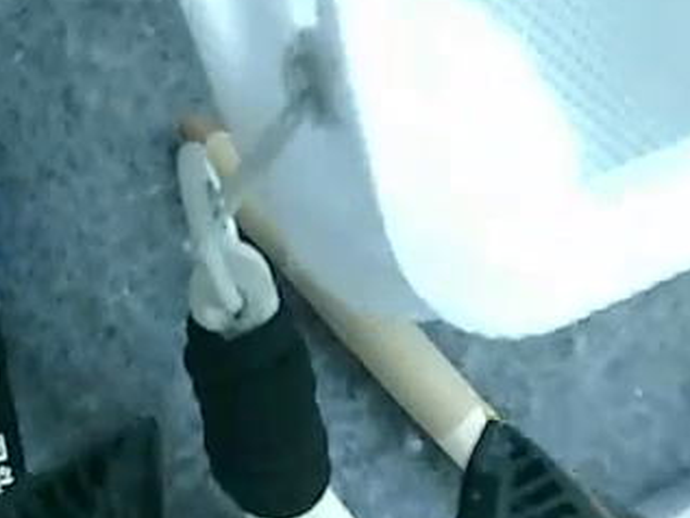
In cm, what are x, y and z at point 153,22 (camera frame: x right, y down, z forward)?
(-3.3, -4.1, 16.7)

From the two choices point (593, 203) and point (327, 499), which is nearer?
point (593, 203)

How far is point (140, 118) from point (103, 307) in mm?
33

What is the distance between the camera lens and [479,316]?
112mm

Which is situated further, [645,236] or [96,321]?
[96,321]

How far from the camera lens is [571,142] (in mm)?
180

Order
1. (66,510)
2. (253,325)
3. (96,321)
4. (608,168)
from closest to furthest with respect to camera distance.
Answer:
(66,510), (253,325), (96,321), (608,168)

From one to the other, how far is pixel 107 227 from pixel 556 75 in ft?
0.276

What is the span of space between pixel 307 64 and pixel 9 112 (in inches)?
2.96

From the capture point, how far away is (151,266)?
0.164m

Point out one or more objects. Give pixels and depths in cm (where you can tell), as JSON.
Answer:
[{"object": "zip pull cord", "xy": [251, 397]}, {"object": "pencil", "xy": [382, 353], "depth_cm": 16.3}, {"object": "pouch", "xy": [556, 3], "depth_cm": 18.2}]

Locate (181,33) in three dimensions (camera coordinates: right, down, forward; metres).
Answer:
(-0.028, -0.039, 0.168)

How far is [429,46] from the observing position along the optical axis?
6.91 inches

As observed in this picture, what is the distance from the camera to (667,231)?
0.124 m

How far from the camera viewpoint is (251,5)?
0.115m

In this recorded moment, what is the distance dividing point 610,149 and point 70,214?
96 millimetres

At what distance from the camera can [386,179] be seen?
10.4cm

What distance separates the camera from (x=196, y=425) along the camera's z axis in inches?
6.42
